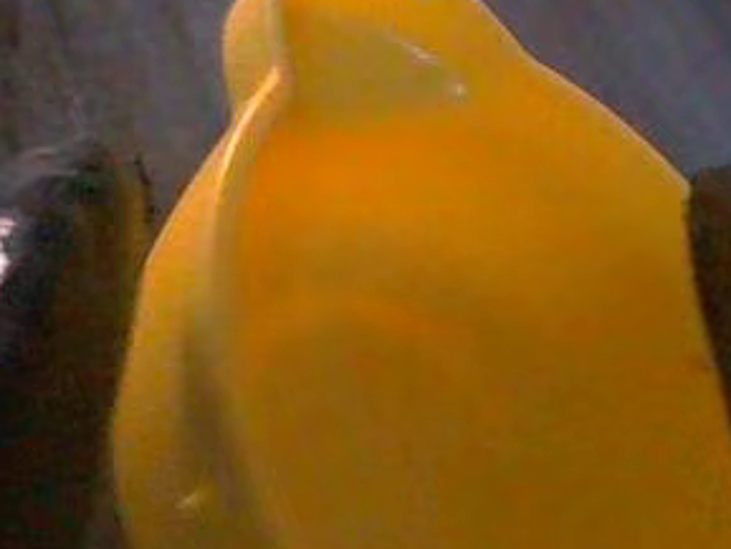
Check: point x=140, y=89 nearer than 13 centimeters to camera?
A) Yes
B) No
B
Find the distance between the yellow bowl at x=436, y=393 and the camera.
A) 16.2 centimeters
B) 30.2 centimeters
A
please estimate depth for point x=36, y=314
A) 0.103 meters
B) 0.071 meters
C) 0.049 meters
B
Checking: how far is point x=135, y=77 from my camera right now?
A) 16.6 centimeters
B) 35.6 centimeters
A
